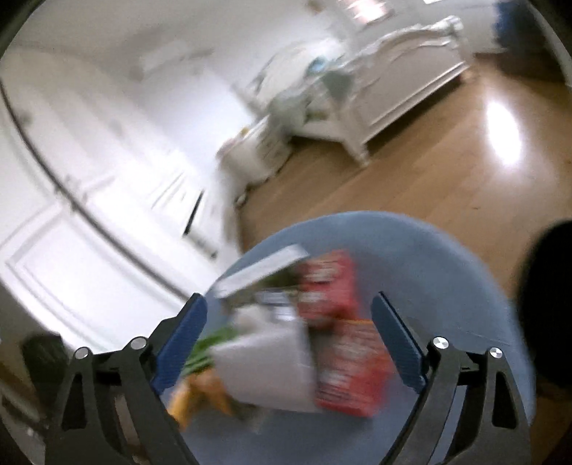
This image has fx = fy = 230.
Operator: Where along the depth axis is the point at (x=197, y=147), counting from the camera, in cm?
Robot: approx. 244 cm
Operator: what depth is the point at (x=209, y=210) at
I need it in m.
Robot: approx. 1.52 m
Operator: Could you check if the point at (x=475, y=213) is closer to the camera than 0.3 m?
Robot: no
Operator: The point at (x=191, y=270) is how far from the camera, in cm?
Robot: approx. 97 cm
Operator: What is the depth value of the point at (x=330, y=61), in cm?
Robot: approx. 267 cm
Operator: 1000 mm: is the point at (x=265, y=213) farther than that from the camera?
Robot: yes
